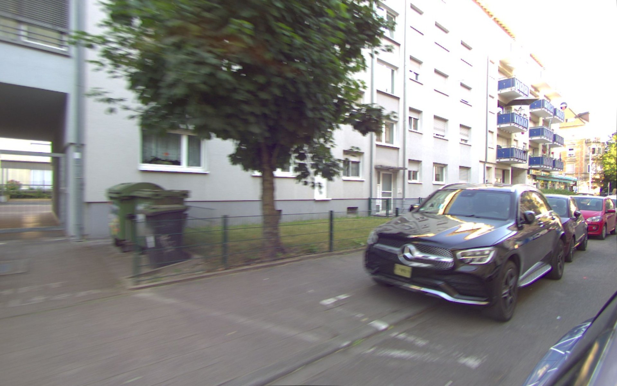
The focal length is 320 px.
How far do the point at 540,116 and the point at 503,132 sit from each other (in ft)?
35.6

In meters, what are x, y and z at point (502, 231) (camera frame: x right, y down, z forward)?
(2.41, 0.50, 3.89)

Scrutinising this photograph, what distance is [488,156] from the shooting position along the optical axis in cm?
2493

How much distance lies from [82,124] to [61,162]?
1.46 m

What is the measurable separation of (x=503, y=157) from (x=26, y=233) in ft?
98.3

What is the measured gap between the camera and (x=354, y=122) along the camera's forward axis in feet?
20.2

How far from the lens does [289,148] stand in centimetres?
626

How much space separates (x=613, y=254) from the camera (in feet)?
25.7

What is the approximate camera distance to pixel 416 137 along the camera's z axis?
59.5ft

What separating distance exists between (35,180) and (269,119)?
7.16 meters

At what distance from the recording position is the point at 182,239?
216 inches

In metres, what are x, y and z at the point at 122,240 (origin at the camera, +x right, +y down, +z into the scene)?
(-3.82, 1.02, 6.69)

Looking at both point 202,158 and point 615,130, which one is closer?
point 202,158

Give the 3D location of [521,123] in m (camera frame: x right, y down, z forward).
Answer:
(17.95, -5.28, 26.37)

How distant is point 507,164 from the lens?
92.6ft

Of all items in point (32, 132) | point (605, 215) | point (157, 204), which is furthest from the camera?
point (32, 132)

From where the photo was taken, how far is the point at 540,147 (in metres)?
34.7

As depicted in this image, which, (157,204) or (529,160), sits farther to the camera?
(529,160)

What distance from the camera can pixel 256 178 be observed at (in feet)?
37.2

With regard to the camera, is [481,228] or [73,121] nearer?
[481,228]

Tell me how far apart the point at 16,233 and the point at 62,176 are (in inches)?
84.0

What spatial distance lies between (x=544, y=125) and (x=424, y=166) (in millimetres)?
21404

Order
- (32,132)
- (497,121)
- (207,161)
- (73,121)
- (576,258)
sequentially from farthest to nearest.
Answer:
(497,121)
(32,132)
(207,161)
(73,121)
(576,258)
